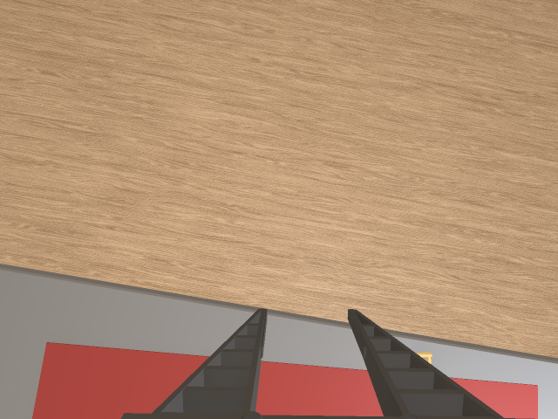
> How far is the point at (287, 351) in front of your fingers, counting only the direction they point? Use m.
0.16
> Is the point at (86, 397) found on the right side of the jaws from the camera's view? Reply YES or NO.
NO
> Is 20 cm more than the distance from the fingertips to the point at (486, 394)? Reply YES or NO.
NO
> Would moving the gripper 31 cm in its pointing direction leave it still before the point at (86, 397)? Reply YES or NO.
NO
